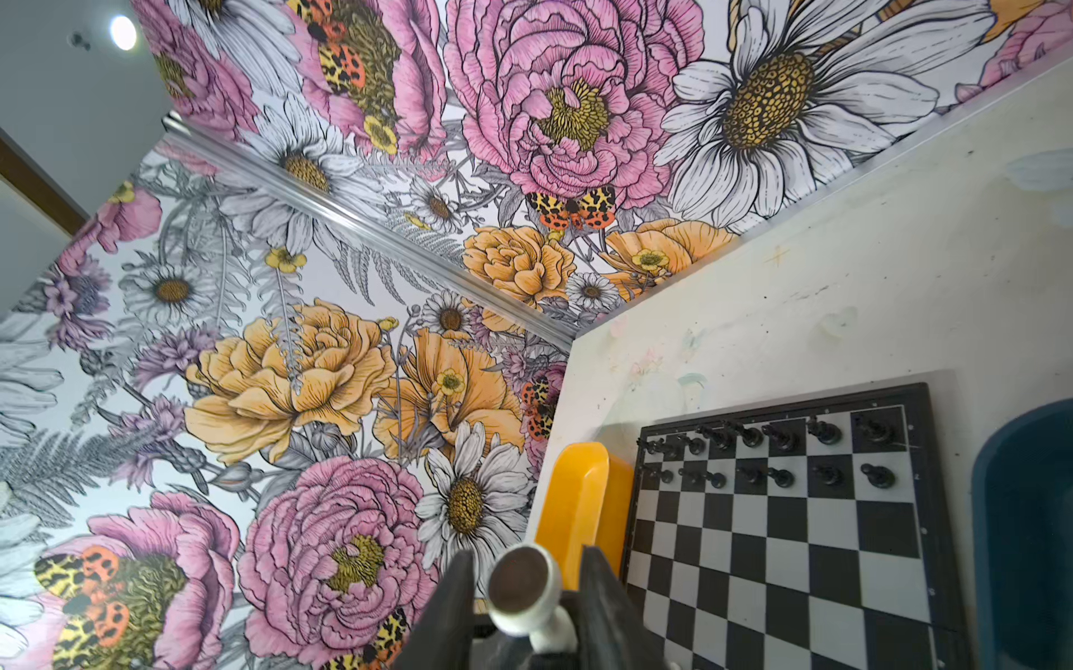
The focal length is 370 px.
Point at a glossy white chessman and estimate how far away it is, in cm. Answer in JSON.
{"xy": [527, 610], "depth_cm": 7.8}
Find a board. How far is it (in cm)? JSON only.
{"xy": [806, 575], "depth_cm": 31.0}
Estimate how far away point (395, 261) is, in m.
0.885
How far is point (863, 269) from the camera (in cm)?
39.1
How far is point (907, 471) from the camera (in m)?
0.280
